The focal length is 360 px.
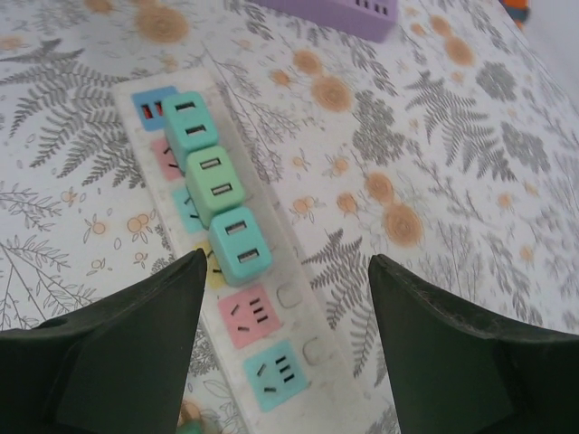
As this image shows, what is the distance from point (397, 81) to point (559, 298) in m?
0.278

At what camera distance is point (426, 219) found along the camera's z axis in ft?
1.115

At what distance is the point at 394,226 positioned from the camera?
0.328 metres

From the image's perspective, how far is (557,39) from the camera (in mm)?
476

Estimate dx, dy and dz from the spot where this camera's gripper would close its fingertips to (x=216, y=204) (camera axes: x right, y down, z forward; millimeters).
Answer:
(-42, -25, 60)

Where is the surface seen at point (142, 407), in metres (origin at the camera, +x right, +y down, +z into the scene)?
(-0.037, 0.047, 0.087)

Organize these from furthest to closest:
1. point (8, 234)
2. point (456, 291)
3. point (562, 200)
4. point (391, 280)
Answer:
point (562, 200) > point (456, 291) > point (8, 234) > point (391, 280)

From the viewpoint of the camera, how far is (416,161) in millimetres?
359

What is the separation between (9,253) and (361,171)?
284mm

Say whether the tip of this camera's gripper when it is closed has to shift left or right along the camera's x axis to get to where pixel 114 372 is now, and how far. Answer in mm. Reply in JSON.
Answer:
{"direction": "left", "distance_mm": 35}

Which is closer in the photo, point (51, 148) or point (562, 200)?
point (51, 148)

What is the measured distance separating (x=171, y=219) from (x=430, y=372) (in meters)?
0.202

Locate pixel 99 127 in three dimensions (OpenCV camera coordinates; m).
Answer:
(-0.154, -0.070, 0.283)

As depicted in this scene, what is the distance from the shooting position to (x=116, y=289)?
0.250m

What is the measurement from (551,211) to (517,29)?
0.871 feet

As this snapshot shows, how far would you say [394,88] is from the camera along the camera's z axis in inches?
15.09

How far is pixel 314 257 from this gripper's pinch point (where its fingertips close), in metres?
0.150

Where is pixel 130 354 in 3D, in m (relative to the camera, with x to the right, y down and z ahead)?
(-0.037, 0.032, 0.081)

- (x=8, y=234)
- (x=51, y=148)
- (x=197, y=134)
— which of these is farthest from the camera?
(x=51, y=148)

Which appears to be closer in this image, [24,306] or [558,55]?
[24,306]

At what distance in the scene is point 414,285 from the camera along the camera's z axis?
0.346ft

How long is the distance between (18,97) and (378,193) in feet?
1.012

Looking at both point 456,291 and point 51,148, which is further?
point 456,291

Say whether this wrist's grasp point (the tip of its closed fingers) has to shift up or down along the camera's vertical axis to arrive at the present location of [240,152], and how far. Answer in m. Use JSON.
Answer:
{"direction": "up", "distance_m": 0.068}

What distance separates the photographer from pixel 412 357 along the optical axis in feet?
0.315

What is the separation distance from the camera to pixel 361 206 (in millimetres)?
325

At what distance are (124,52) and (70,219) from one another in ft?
0.513
